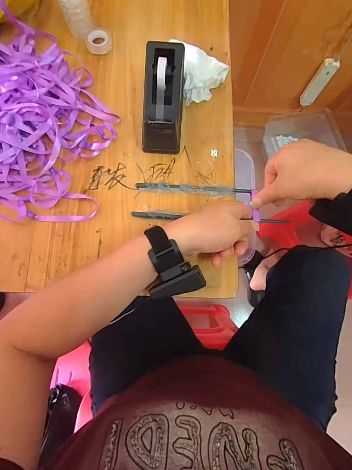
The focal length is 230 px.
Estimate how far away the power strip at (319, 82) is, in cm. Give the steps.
Edges: (336, 59), (301, 106)
Physical size ≈ 24.0 cm
Size in the image = sqrt((336 - 301)^2 + (106 - 59)^2) = 59 px
Depth = focal length * physical size / size in the image = 230 * 24.0 / 59 = 93.6 cm
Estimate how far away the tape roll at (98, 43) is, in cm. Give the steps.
Edges: (85, 42), (112, 42)
Physical size ≈ 4.8 cm
Size in the image = 112 - 85 = 27 px
Depth = focal length * physical size / size in the image = 230 * 4.8 / 27 = 40.9 cm
